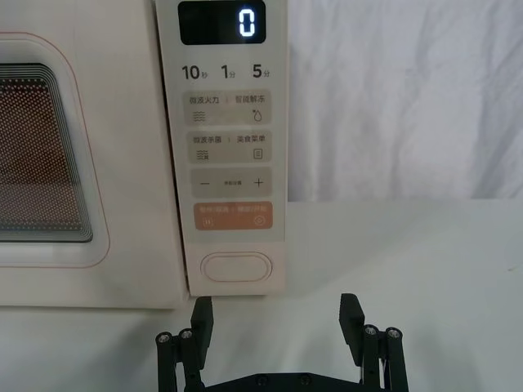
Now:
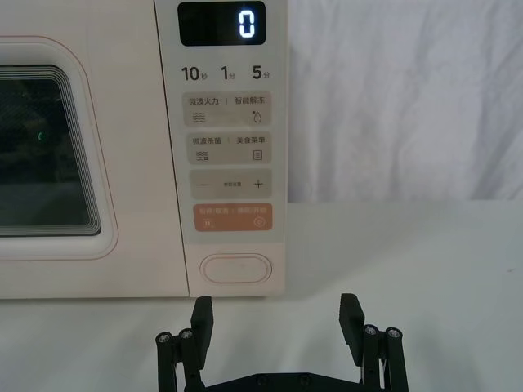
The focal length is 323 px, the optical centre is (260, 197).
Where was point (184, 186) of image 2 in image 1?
[184, 185]
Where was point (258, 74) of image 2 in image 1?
[258, 73]
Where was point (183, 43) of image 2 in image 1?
[183, 42]
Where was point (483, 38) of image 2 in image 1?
[483, 37]
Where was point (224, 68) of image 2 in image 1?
[224, 66]
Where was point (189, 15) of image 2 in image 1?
[190, 14]
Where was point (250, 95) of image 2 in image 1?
[250, 93]
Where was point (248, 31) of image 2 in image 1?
[248, 30]
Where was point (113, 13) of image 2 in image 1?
[113, 12]
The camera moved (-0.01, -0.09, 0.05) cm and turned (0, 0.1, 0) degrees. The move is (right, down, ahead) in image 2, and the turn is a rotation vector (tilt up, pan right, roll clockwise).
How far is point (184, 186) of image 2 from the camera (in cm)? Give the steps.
In image 1: (184, 185)
Lens distortion: small
Corrected for the turn = (184, 185) rotated by (0, -0.1, 0) degrees = (183, 185)
Shift in x = 183 - 184 = -1 px, too small to triangulate
Depth ~ 23.5 cm
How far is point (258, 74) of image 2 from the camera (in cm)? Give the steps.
In image 1: (258, 73)
Lens distortion: small
Corrected for the turn = (258, 73) rotated by (0, -0.1, 0) degrees = (257, 73)
Shift in x = 257 - 258 = -1 px, too small to triangulate
Depth ~ 20.6 cm
